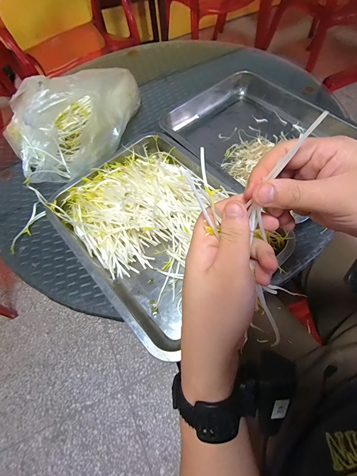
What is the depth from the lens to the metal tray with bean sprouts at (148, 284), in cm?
40.3
